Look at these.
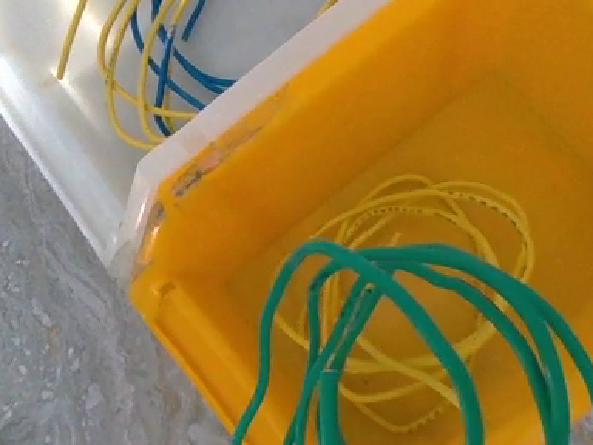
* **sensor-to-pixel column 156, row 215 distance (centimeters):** 18
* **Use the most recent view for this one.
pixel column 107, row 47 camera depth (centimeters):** 27
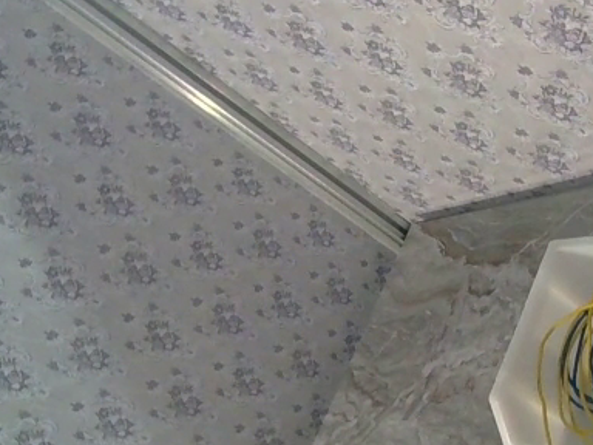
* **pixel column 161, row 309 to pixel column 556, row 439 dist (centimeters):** 49
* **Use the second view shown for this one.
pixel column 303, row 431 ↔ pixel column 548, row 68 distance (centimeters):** 55
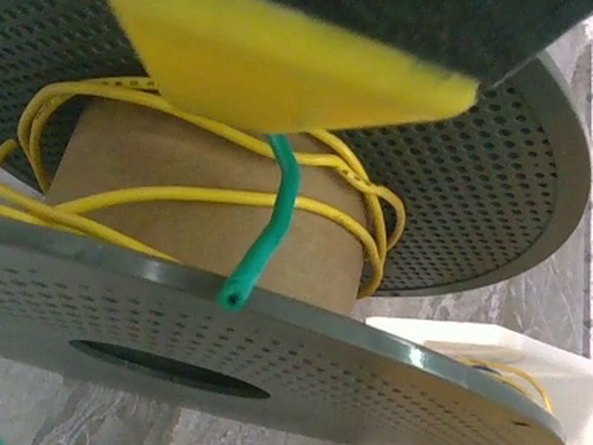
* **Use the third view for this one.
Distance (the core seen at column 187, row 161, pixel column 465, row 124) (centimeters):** 6
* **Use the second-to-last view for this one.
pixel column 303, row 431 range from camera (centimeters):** 81
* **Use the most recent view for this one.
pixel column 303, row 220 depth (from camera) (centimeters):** 14
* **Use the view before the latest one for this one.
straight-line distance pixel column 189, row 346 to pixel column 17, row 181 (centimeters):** 28
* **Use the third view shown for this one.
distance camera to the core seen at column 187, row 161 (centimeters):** 13
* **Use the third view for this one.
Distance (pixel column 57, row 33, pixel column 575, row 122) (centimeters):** 11
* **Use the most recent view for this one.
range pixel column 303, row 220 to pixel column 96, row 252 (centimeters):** 7
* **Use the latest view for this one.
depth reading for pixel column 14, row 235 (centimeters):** 7
